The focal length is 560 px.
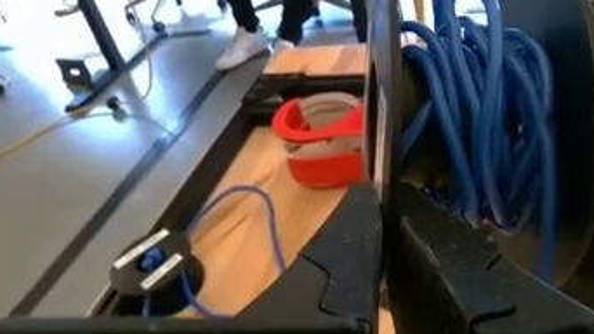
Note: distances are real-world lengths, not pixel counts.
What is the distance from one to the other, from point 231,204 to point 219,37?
2.938m

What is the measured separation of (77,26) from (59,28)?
0.147m

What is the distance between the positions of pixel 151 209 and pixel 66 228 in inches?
13.02

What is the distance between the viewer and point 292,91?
658mm

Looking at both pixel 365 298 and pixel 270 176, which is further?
pixel 270 176

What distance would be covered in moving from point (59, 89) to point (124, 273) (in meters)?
3.120

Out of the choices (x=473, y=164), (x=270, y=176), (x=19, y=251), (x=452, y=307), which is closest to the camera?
(x=452, y=307)

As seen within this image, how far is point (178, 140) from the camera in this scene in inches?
98.36

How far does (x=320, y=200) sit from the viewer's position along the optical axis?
523mm

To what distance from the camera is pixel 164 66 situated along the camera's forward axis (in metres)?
3.177

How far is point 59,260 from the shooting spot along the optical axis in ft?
6.550

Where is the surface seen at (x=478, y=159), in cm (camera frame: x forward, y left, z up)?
(12.1, -3.9, 0.2)

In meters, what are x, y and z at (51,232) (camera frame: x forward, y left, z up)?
(2.158, 0.917, -0.239)

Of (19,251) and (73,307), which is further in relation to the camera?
(19,251)

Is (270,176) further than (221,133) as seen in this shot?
No

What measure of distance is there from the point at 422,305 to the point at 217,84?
9.251ft

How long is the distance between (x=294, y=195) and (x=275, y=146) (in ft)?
0.292

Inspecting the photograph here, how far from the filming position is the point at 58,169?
8.298 feet

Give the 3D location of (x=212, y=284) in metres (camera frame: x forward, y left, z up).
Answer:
(0.477, 0.069, -0.096)

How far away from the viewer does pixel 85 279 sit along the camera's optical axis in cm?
190.2

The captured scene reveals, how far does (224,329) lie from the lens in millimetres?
37

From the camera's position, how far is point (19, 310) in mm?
1845

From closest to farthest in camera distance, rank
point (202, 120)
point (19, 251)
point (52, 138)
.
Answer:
point (19, 251)
point (202, 120)
point (52, 138)
